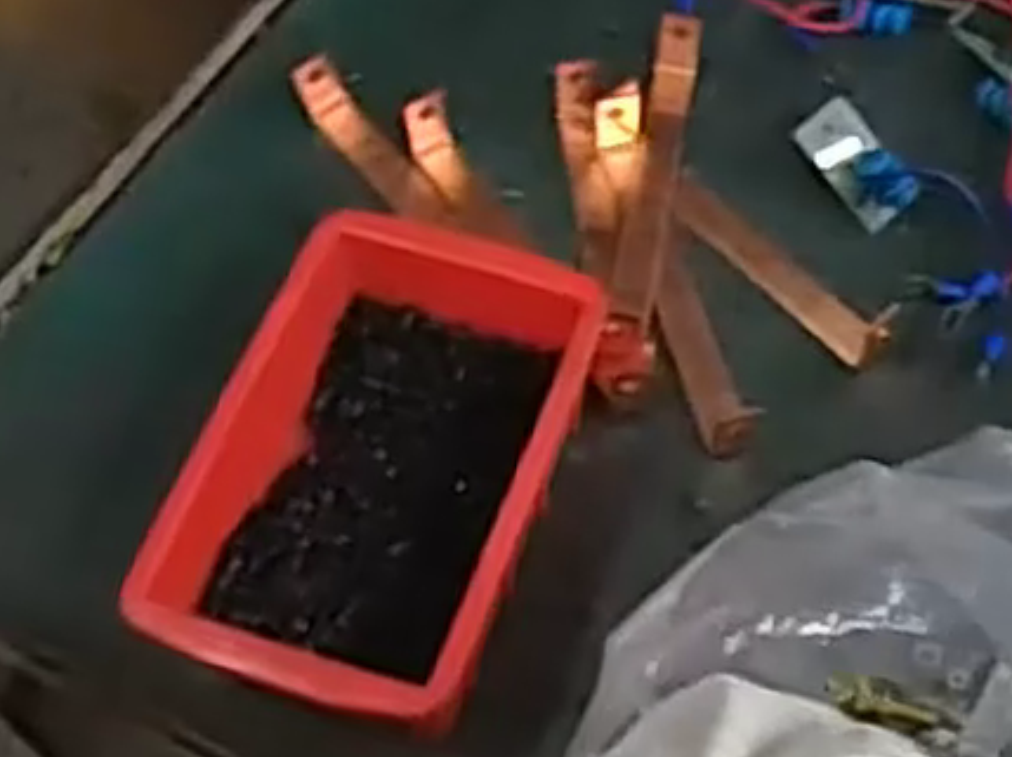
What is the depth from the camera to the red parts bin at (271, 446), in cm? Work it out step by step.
Edges: (456, 231), (273, 689)
Real size across the line of sight ≈ 15.0 cm
Apparent size = sqrt((456 - 273)^2 + (689 - 231)^2) = 493 px
Focal length ≈ 1630 px
Distance = focal length * real size / apparent size = 1630 * 15.0 / 493 = 49.6 cm
